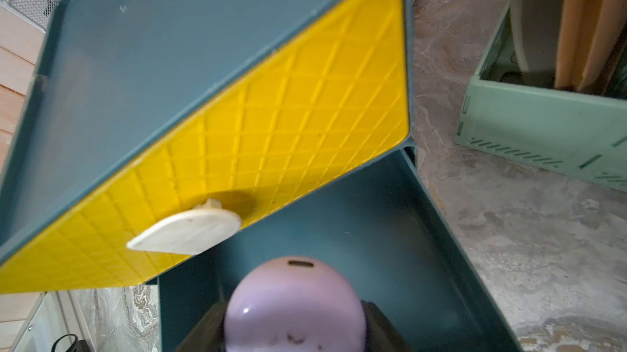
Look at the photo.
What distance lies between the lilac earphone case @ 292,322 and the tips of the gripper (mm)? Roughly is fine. 25 mm.
